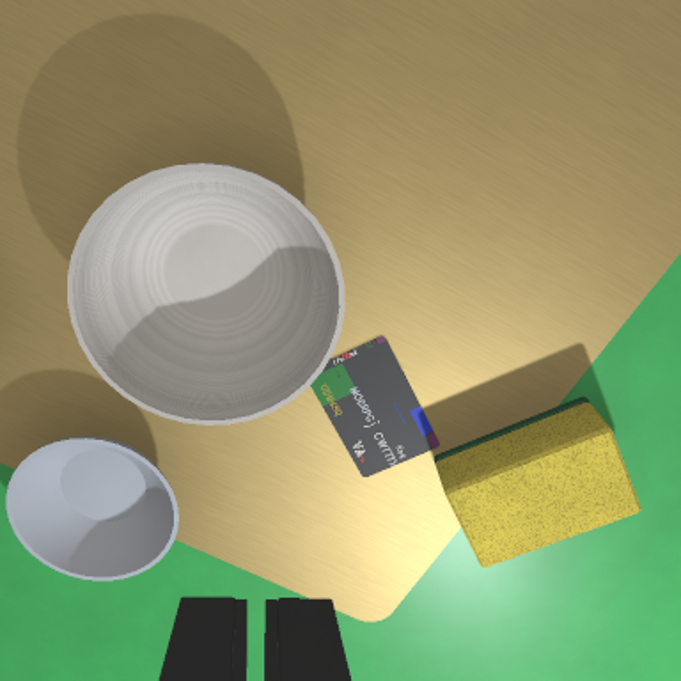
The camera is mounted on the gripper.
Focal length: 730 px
Query: The bowl seen at [93, 508], left or right of the fingertips, and how much? (Unit: m) Positive means right.
Result: -0.112
Query: Does the extended centerline of the gripper come within 0.029 meters of the bowl seen at [206, 293]? Write 1 for yes and 0 for no.
Result: 0
Query: In the direction the fingers point, how far is the spot at [273, 352] ahead of the jaws? (Unit: m)
Result: 0.289
